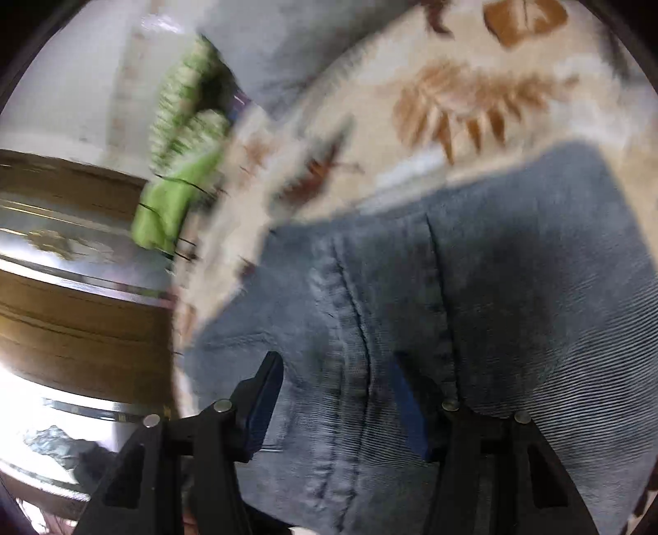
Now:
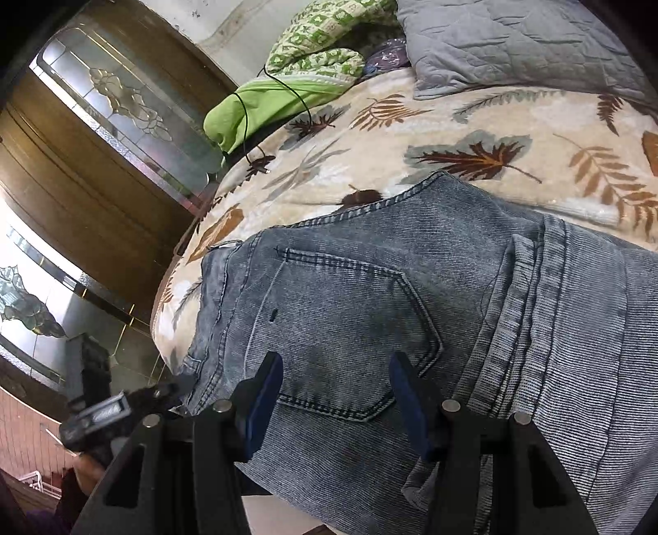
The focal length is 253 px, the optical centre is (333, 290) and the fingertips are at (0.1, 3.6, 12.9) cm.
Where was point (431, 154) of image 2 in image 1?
[283, 193]
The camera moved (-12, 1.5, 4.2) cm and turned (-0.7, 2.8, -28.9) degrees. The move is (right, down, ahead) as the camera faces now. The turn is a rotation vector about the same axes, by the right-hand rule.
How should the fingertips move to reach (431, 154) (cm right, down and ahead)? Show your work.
Same point in image 1: (283, 193)
Lens distortion: too large to triangulate
Depth by eye ≈ 23.9 cm
Right of the camera ≈ 11.0 cm
Down from the camera ≈ -15.4 cm
Offset = (right, down, depth) − fingertips = (11.0, -15.4, 23.9) − (0.1, 3.6, 12.9) = (10.9, -19.0, 11.0) cm
Between the fingers? no
